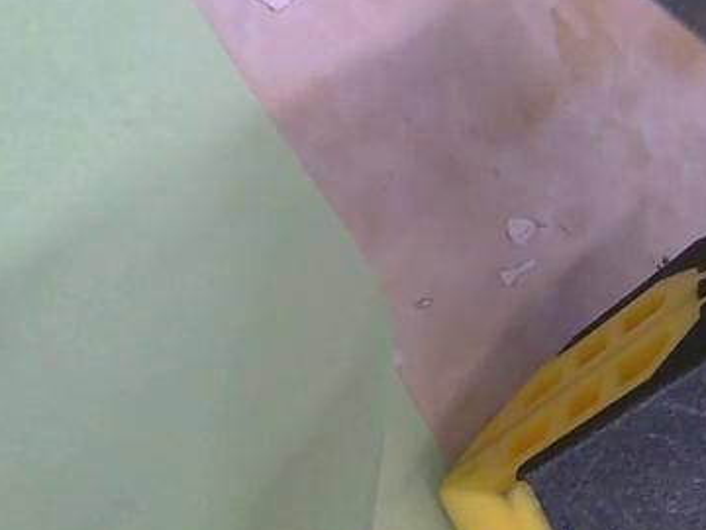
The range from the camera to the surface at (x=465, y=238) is 6.6in.
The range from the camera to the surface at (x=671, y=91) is 8.2in.
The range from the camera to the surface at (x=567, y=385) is 5.2in.
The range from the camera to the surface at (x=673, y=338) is 4.3in.
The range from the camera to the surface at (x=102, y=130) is 5.5in.
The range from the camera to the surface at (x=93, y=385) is 5.0in.
